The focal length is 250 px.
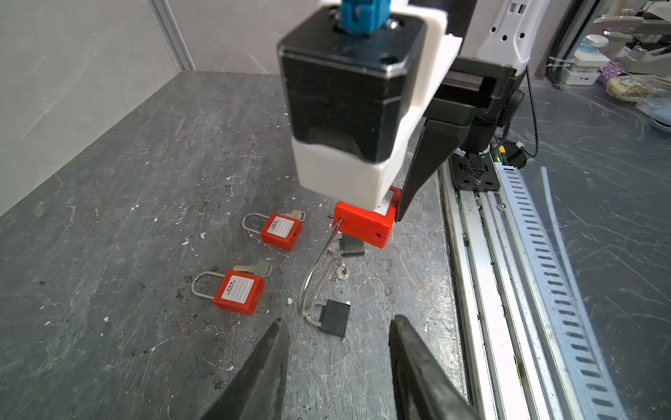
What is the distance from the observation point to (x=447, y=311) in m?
0.296

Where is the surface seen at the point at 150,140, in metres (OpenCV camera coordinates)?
(-0.390, -0.138, 0.520)

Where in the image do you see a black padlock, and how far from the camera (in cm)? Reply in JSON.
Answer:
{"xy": [335, 316], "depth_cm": 28.6}

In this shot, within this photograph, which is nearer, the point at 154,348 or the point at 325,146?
the point at 325,146

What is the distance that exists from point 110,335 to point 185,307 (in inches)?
3.15

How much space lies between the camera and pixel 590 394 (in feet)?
0.799

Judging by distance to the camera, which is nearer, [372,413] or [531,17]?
[372,413]

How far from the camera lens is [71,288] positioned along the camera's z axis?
0.332m

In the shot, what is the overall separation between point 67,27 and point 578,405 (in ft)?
3.080

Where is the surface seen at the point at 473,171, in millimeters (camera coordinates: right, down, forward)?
(232, -61, 408)

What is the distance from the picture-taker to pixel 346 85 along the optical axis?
0.053 meters

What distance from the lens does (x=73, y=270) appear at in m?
0.347

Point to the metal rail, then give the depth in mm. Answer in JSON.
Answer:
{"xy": [479, 253], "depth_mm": 337}

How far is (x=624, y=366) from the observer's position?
0.254 m

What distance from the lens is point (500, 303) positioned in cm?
29.9

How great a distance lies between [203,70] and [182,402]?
2.726 feet

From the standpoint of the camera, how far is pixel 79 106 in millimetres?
506

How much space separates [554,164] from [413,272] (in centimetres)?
33.7

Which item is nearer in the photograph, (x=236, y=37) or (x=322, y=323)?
(x=322, y=323)
